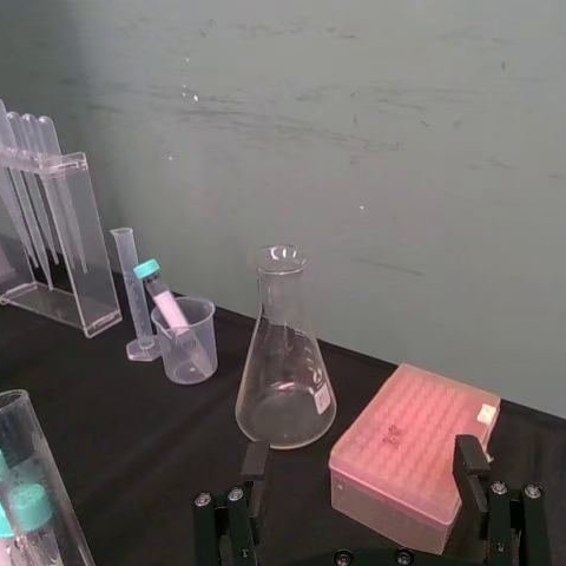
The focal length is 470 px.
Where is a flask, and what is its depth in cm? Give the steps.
Pixel: (285, 355)
Opposite edges: (286, 245), (286, 448)
Size in pixels = 448 - 245 = 203 px
Real size: about 16.0 cm
Depth = focal length * real size / size in pixels = 470 * 16.0 / 203 = 37.0 cm
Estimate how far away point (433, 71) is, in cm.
58.5
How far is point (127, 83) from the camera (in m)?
0.850
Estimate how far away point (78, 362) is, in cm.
46.5
